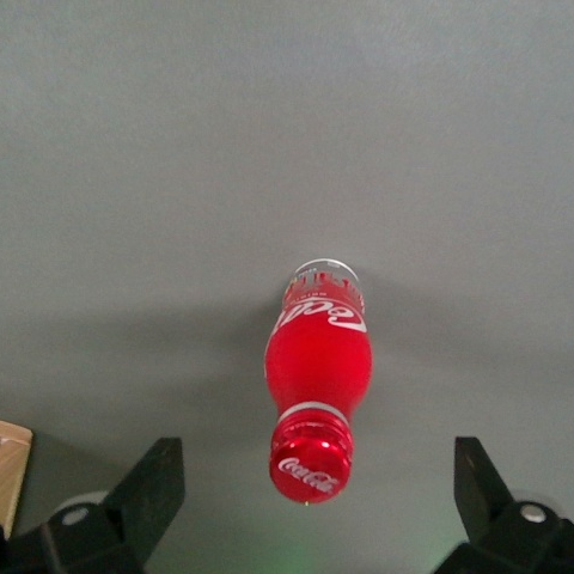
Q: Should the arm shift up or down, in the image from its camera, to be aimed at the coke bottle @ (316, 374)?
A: Shift up, then it points at the coke bottle @ (316, 374).
